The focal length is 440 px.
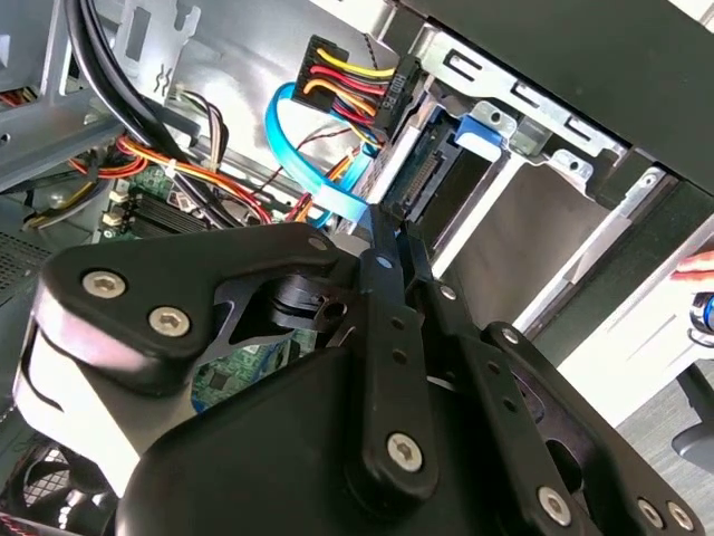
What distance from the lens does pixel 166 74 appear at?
0.800 feet

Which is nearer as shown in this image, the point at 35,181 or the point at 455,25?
the point at 455,25

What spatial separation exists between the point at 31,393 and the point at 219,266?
0.040 metres

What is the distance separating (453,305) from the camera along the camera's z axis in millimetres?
123

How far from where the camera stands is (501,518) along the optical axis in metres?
0.067

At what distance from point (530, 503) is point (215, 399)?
1.344ft

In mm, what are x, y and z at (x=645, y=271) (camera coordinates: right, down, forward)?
(109, 2, 165)

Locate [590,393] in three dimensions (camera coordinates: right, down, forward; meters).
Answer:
(0.232, 0.126, 0.432)

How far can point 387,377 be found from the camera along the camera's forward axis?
0.256 feet

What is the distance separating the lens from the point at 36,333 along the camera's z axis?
72 millimetres

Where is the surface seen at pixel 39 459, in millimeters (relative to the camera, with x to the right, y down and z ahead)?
(-242, 148, 333)

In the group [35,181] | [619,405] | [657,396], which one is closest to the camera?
[35,181]

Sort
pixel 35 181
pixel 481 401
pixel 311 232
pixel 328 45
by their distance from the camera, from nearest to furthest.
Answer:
pixel 481 401, pixel 311 232, pixel 328 45, pixel 35 181

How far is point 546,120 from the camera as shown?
5.72 inches

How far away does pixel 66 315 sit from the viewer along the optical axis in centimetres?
6.5

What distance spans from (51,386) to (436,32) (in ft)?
0.435

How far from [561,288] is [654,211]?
43mm

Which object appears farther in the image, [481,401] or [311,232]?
[311,232]

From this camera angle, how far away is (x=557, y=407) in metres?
0.099

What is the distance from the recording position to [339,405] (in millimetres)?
77

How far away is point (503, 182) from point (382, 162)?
0.185ft

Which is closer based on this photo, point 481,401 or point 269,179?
point 481,401
